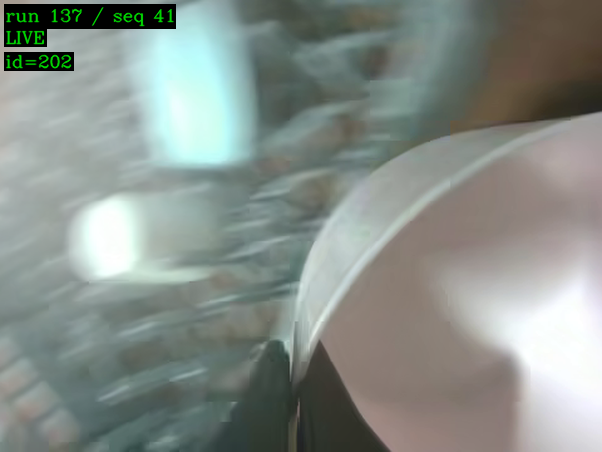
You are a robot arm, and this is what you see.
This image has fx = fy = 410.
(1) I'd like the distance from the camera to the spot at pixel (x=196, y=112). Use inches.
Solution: 10.3
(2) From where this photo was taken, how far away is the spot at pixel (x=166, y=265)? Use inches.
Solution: 12.0
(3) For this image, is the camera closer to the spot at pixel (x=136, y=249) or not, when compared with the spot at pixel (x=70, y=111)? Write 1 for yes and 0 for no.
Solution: 1
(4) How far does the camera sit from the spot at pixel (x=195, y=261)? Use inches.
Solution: 12.7
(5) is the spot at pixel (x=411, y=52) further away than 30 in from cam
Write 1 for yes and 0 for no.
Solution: 0
